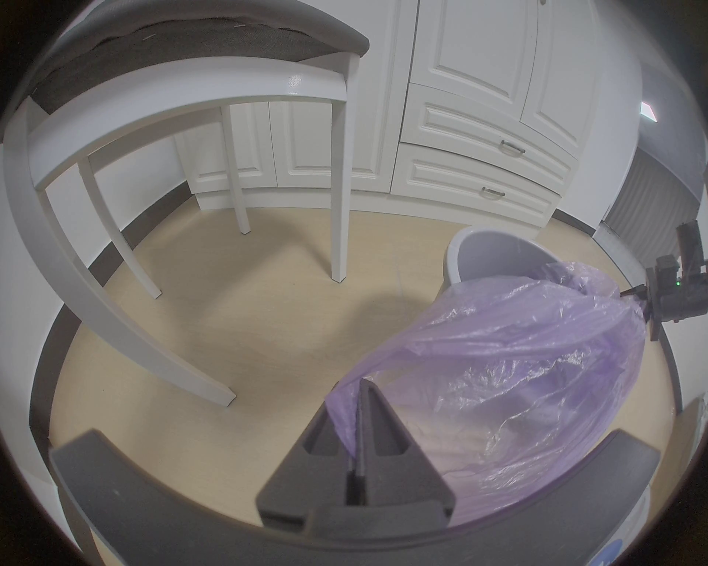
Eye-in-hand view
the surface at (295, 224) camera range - 60.7 centimetres.
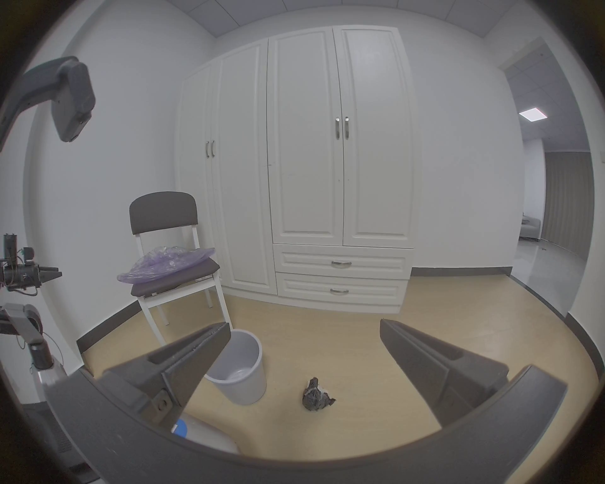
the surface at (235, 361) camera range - 56.7 centimetres.
